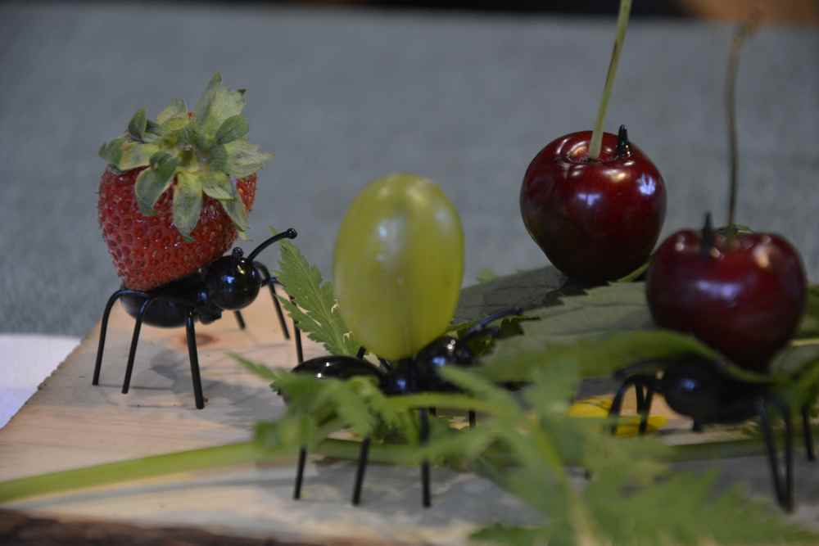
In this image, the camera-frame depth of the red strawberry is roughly 24.7cm.
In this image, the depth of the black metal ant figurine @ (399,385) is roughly 23.3cm.
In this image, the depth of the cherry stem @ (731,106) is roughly 22.9cm.
